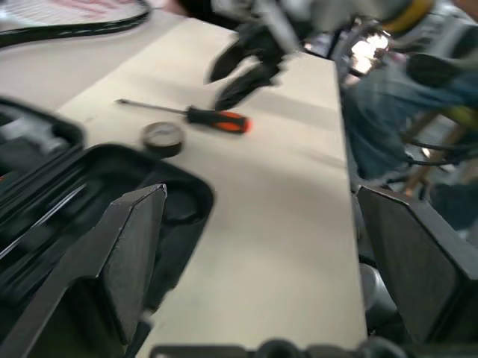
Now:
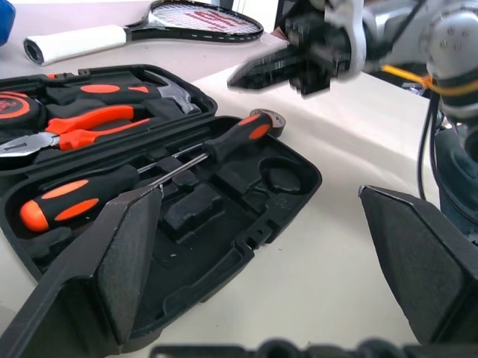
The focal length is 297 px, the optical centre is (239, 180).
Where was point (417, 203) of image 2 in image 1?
on the gripper
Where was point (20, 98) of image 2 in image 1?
out of view
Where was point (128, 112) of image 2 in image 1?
out of view
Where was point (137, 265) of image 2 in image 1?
on the gripper
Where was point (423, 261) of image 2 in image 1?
on the gripper
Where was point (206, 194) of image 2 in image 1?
hidden
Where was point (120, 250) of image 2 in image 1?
on the gripper
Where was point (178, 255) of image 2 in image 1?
out of view
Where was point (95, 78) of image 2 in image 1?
out of view
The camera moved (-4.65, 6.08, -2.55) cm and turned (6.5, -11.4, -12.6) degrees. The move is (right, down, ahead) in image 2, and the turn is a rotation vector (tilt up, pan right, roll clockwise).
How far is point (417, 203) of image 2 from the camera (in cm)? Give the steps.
Match in image 1: it moves with the camera, so can't triangulate
Estimated depth ≈ 7.9 cm
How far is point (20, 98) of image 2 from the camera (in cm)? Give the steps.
Match in image 1: out of view, so can't triangulate
Estimated depth ≈ 25.1 cm
